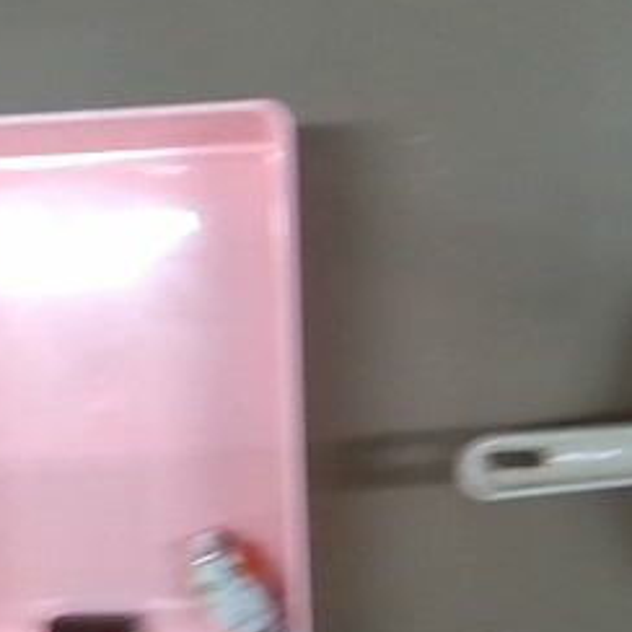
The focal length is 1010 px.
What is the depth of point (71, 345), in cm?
59.6
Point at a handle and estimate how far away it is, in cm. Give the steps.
Location: (573, 459)
Edges: (571, 429), (577, 491)
Size in pixels = √((577 − 571)² + (491 − 429)²) = 62 px
Real size ≈ 3.3 cm
Depth = focal length × real size ÷ size in pixels = 1010 × 3.3 ÷ 62 = 53.8 cm
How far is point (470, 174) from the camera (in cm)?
57.1
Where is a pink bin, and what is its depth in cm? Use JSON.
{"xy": [55, 299], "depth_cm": 59.4}
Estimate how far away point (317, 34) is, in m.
0.572
